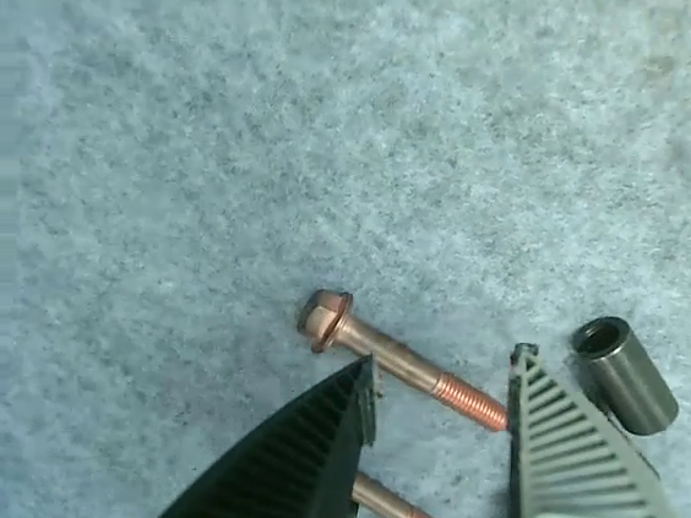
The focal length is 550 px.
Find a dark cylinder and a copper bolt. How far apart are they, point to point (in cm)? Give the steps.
Dark cylinder: pixel (614, 358), depth ≈ 15.3 cm
Copper bolt: pixel (327, 323), depth ≈ 15.5 cm
Gap in the image plane ≈ 8.0 cm
Depth gap = 15.5 - 15.3 = 0.2 cm
Total distance = √(gap in the image plane² + depth gap²) = √(8.0² + 0.2²) = 8.0 cm
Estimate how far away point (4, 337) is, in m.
0.18
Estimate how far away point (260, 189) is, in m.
0.15
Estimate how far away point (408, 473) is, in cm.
19.6
